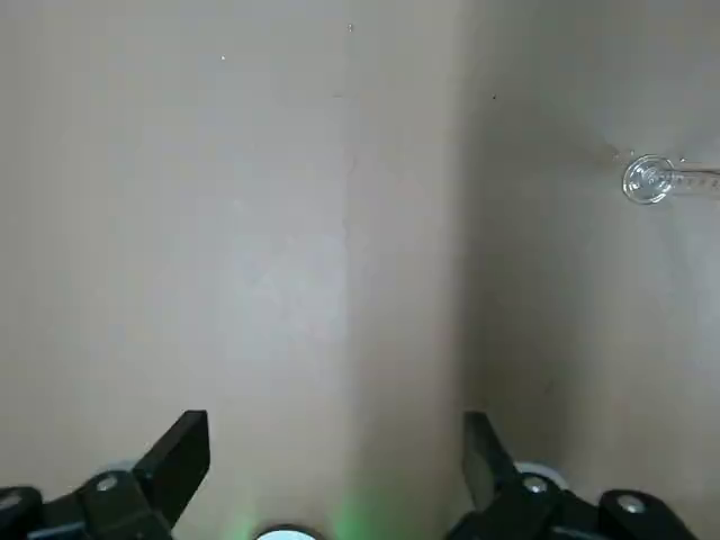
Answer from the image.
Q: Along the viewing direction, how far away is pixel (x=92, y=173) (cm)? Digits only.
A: 57.2
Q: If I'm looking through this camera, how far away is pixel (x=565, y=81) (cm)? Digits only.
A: 51.5
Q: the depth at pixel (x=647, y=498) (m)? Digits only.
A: 0.090
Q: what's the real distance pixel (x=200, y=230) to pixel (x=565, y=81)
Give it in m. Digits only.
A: 0.493
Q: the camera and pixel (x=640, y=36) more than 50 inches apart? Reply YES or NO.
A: NO.
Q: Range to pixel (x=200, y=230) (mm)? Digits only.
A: 584
